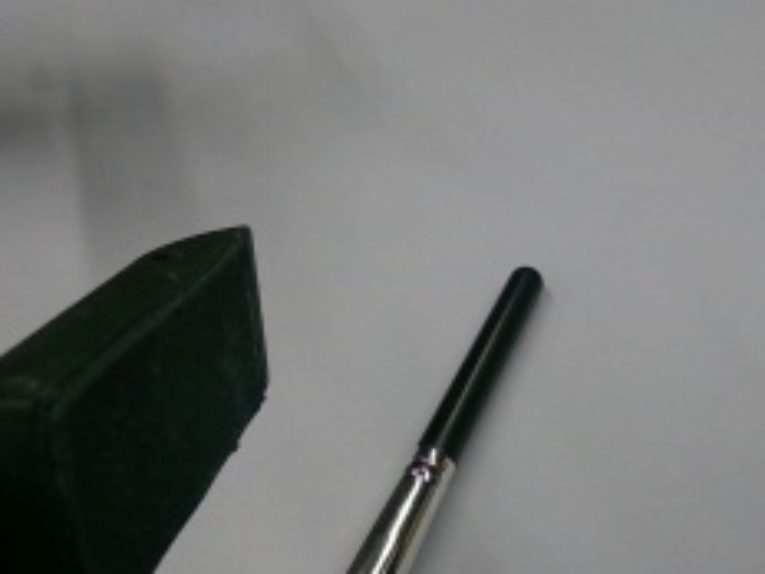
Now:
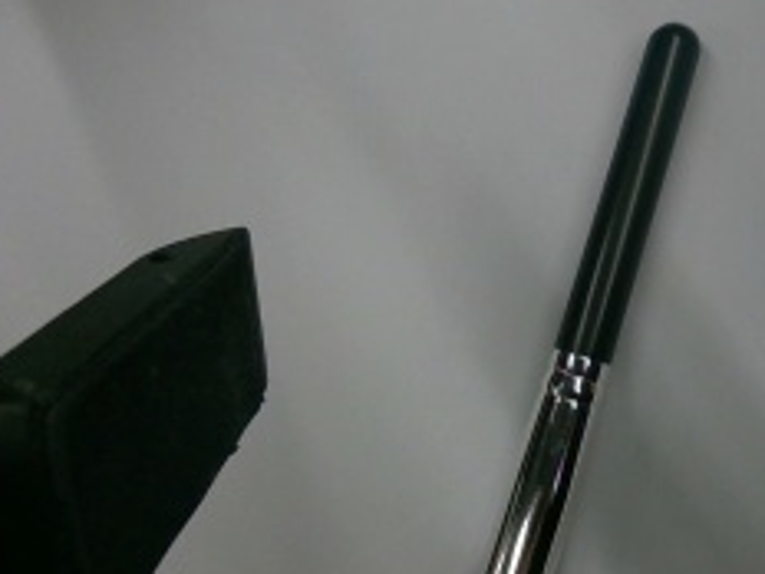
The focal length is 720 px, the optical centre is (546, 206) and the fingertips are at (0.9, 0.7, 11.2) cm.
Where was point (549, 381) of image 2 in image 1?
[409, 466]
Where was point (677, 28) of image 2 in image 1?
[528, 269]
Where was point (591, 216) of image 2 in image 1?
[456, 370]
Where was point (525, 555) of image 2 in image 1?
out of view
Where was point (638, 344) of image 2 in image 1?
[479, 463]
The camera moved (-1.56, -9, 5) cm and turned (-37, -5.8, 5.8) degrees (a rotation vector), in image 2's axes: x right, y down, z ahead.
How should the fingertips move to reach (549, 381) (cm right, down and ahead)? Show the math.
Match in image 1: (409, 466)
Lens distortion: small
With the camera's turn undone = (409, 466) rotated by (37, 5.8, -5.8) degrees = (490, -7)
Disparity in y = -7 - 381 = -388 px
Pixels from centre = -7 - 206 = -213 px
Depth = (focal length * move down - pixels from centre * move ahead) / disparity = (720 * (-9) - (-213) * 5) / (-388) = (-6480 - (-1065)) / (-388) = -5415 / (-388) = 14.0 cm
Right of the camera = (x - centre x) * depth / focal length = (549 - 546) * 14.0 / 720 = 0.1 cm
Down from the camera = (y - centre y) * depth / focal length = (381 - 206) * 14.0 / 720 = 3.4 cm
From the fingertips = (right, down, depth) - fingertips = (0.1, 3.4, 14.0) - (0.9, 0.7, 11.2) = (-0.8, 2.7, 2.8) cm
Is that point where the fingertips would close? no
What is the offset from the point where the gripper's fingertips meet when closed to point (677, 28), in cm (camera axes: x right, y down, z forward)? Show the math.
Match in image 1: (528, 269)
Lens distortion: small
With the camera's turn undone = (528, 269) rotated by (37, 5.8, -5.8) degrees = (587, -246)
Disparity in y = -246 - 28 = -274 px
Pixels from centre = -246 - 206 = -452 px
Depth = (focal length * move down - pixels from centre * move ahead) / disparity = (720 * (-9) - (-452) * 5) / (-274) = (-6480 - (-2260)) / (-274) = -4220 / (-274) = 15.4 cm
Right of the camera = (x - centre x) * depth / focal length = (677 - 546) * 15.4 / 720 = 2.8 cm
Down from the camera = (y - centre y) * depth / focal length = (28 - 206) * 15.4 / 720 = -3.8 cm
From the fingertips = (right, down, depth) - fingertips = (2.8, -3.8, 15.4) - (0.9, 0.7, 11.2) = (1.9, -4.5, 4.2) cm
Is that point where the fingertips would close? no
